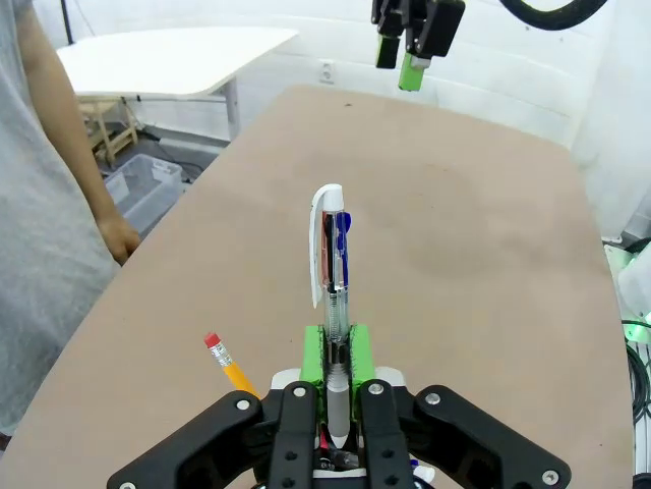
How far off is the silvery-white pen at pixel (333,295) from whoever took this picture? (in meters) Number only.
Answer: 0.130
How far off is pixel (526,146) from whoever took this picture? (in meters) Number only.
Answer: 0.591
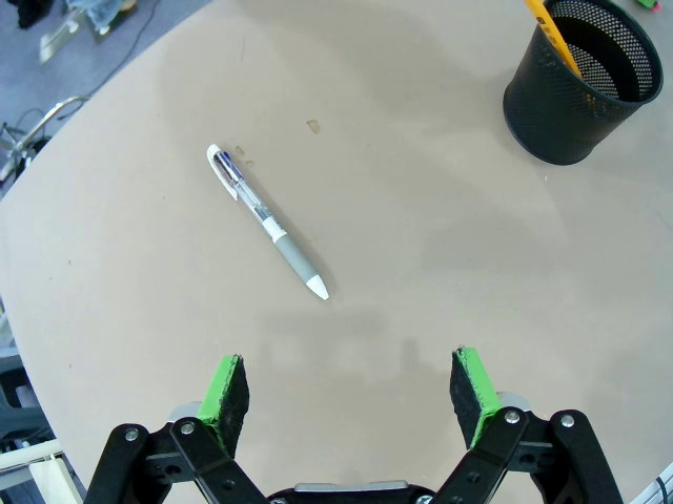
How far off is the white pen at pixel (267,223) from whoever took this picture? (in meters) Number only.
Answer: 0.251
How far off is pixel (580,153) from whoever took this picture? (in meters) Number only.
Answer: 0.218
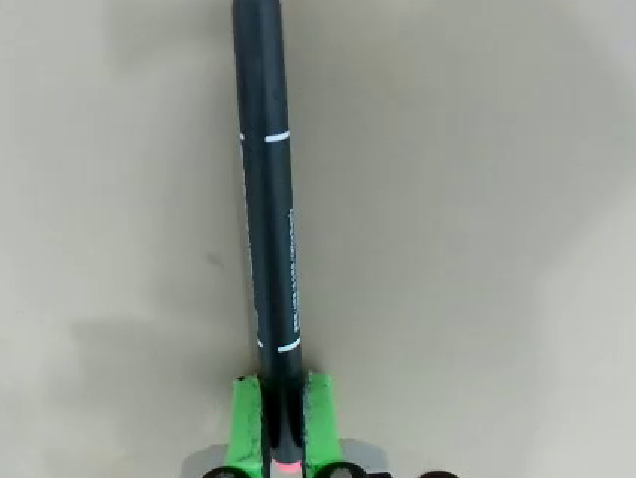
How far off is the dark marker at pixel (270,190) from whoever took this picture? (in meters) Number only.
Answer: 0.113
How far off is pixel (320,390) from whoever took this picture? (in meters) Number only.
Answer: 0.134
